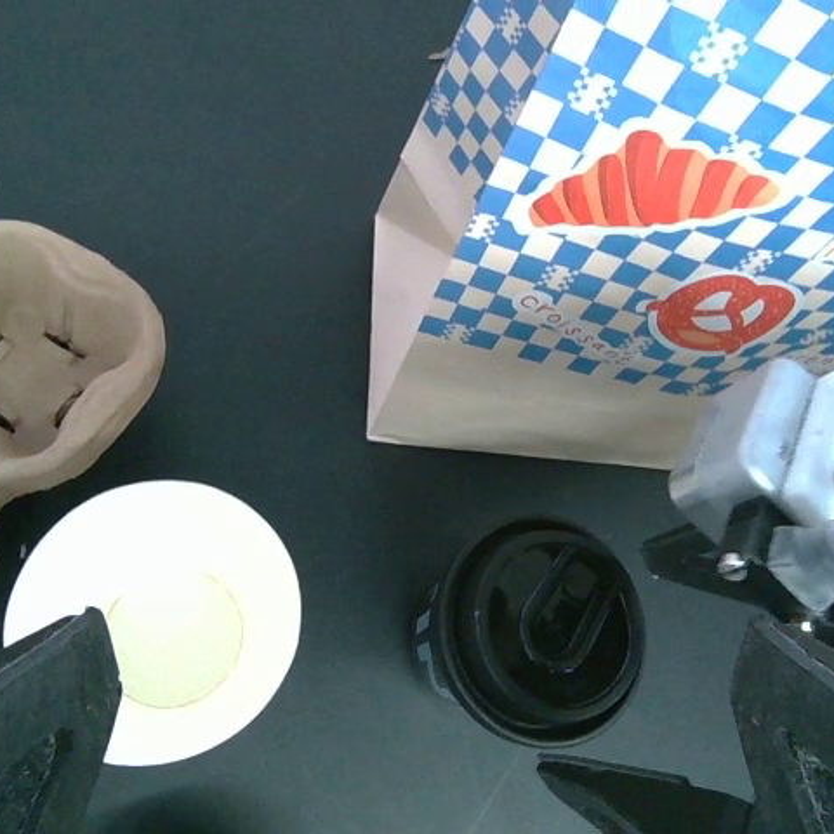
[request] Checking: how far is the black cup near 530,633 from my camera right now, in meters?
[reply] 0.25
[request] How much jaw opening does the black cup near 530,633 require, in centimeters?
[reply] 8
